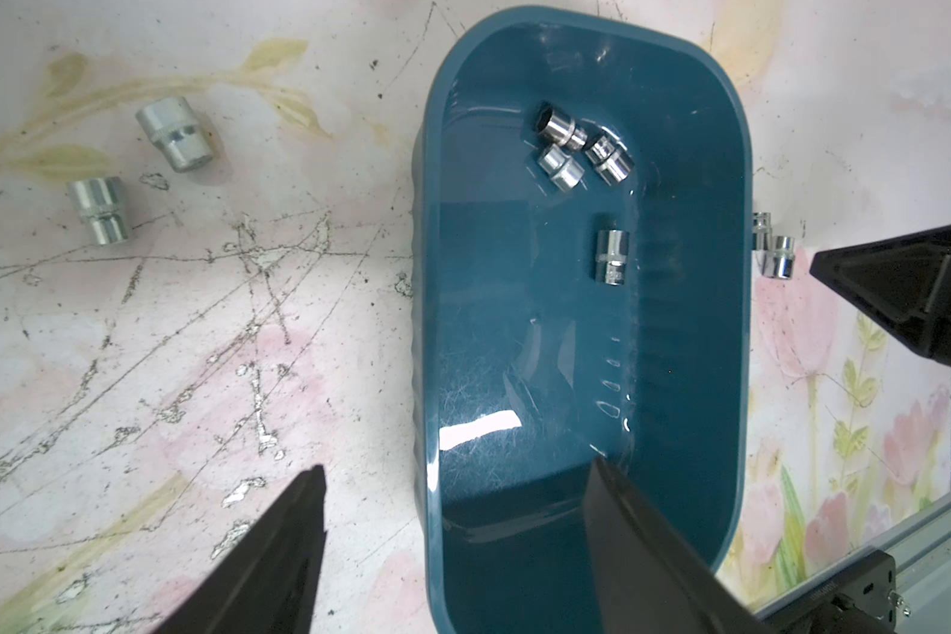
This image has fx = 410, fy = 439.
Please report the left/right offset of the chrome socket near x=95, y=193 from the gripper.
Answer: Left: 13.1cm.
Please report the left/right offset of the small socket near x=167, y=120 from the gripper.
Answer: Left: 10.8cm.
How far does the arm still need to advance before the fingertips are even with the chrome socket near x=95, y=193?
Answer: 7.9cm.
Does the TCP fall short of the small socket near x=167, y=120 after 5.1cm along its heading? True or false?
Answer: True.
Up or down, and how much, to bring the fingers in line with the chrome socket near x=95, y=193 in the wrist camera picture?
Answer: Up: 4.3cm.
